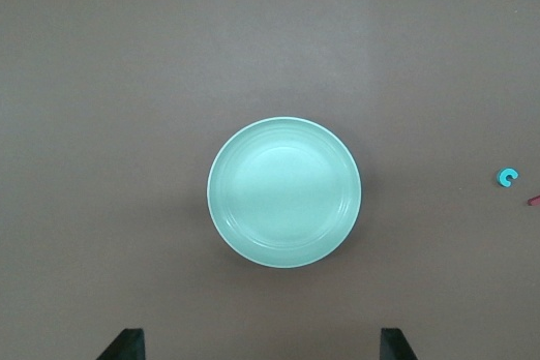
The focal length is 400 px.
### I'm curious how wide the green plate is. (Unit: centimeters) Format: JSON
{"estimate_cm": 19.8}

### Depth estimate for the green plate, please. (Unit: centimeters) Format: JSON
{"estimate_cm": 53.9}

